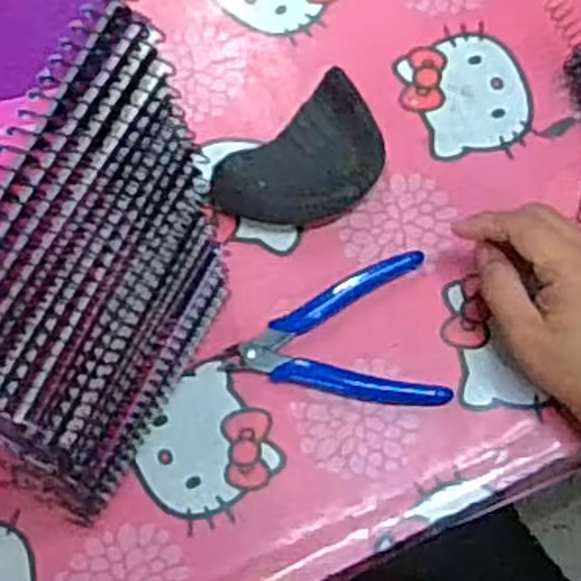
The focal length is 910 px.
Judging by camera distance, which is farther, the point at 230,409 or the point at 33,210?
the point at 230,409

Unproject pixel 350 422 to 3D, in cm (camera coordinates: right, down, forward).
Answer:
(3.3, 7.1, 48.8)

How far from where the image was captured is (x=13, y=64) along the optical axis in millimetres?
282

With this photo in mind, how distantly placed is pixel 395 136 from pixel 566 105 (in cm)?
10.3

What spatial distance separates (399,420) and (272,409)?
6.9 cm

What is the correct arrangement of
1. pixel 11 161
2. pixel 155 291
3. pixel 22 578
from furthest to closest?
pixel 22 578 → pixel 155 291 → pixel 11 161

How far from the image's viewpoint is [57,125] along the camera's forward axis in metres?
0.29

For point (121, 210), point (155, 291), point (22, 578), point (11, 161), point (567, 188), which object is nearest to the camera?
point (11, 161)

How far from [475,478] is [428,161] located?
0.19 meters

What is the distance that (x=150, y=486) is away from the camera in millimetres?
481

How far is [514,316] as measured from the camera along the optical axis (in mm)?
448

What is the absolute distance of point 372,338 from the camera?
1.645 feet

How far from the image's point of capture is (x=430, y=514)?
472mm

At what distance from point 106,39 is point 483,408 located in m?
0.29

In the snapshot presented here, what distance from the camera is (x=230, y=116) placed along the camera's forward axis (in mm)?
553

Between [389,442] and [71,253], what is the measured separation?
0.749 feet

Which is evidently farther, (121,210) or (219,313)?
(219,313)

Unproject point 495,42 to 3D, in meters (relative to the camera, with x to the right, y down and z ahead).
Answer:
(0.125, -0.151, 0.558)

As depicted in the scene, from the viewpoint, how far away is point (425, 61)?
1.835 feet

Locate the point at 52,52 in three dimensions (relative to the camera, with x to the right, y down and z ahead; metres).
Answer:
(-0.072, -0.072, 0.283)

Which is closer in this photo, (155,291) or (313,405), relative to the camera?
(155,291)

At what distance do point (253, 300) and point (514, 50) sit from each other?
0.22 metres

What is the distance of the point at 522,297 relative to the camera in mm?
448
